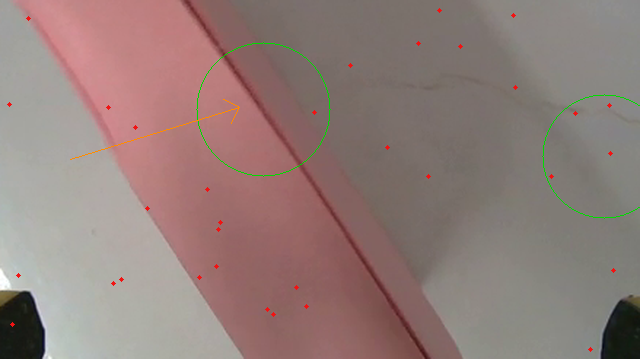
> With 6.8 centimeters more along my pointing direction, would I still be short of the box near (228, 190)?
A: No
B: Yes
A
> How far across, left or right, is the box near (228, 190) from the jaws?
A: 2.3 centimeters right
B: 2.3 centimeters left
B
